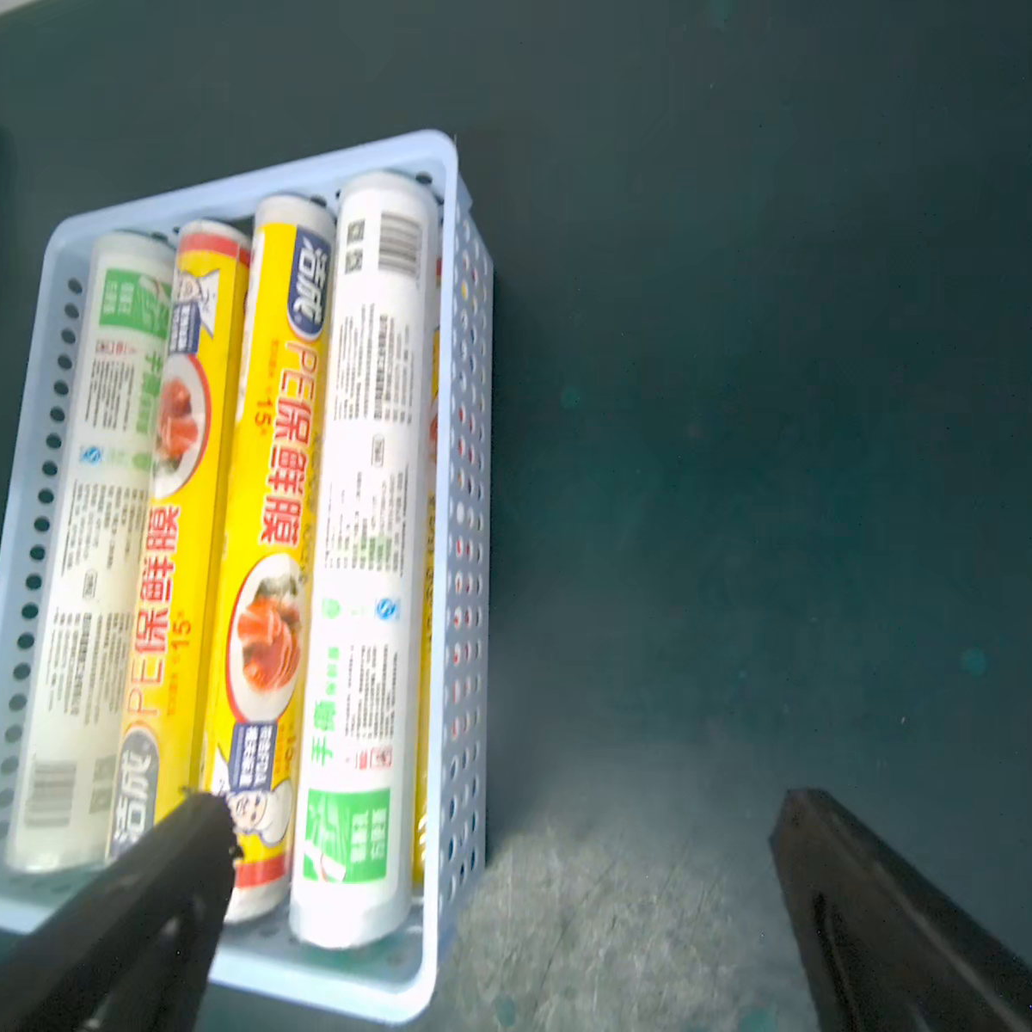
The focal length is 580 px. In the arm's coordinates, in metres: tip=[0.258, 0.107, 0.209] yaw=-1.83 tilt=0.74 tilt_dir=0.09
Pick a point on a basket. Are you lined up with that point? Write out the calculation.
Basket: at (376, 983)
Where the gripper would land, going straight down: (609, 711)
Error right in the picture ~ -0.080 m
Error up in the picture ~ -0.085 m
Picture right, in the arm's axes = (cos(yaw), sin(yaw)) = (cos(-1.83), sin(-1.83)) = (-0.256, -0.967)
Picture up, in the arm's axes = (-sin(yaw), cos(yaw)) = (0.967, -0.256)
Move = error right * picture right + error up * picture up = -0.080 * (-0.256, -0.967) + (-0.085) * (0.967, -0.256) = (-0.062, 0.099) m
Goal = tip + move = (0.258, 0.107) + (-0.062, 0.099) = (0.196, 0.206) m
Length of the move = sqrt((-0.062)**2 + 0.099**2) = 0.117 m
Lined up (within 0.02 m)? 0.117 >= 0.02, so no
